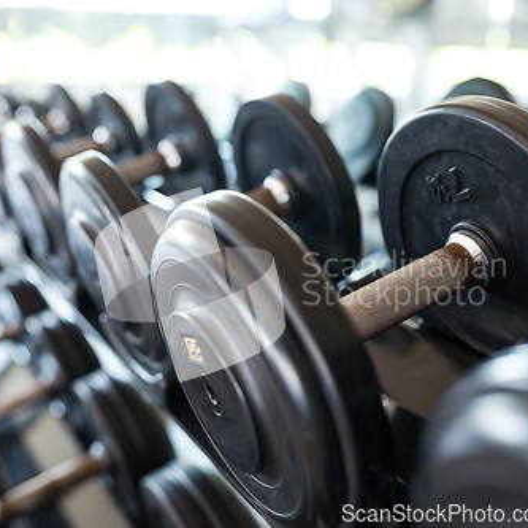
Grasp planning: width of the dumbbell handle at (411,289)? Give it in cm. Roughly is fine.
~3cm
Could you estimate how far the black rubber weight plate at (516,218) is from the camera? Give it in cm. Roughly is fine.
~49cm
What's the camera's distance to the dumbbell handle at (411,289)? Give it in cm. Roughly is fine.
~50cm
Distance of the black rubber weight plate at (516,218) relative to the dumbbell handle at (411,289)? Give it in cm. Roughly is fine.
~9cm
